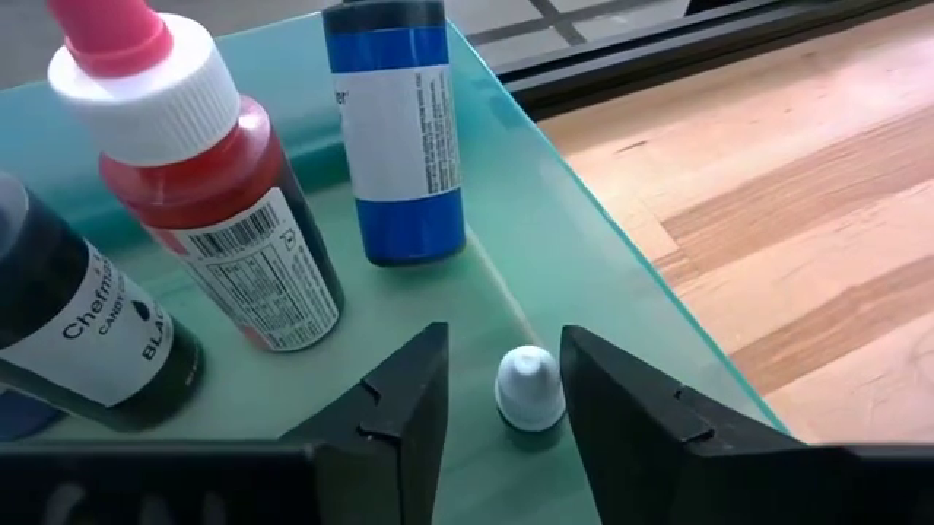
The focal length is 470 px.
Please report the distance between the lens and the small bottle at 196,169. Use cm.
9.0 cm
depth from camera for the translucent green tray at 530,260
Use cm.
17.2 cm
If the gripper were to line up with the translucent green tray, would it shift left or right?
right
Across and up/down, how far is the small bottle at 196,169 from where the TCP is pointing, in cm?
6.3 cm to the left; 4.2 cm up
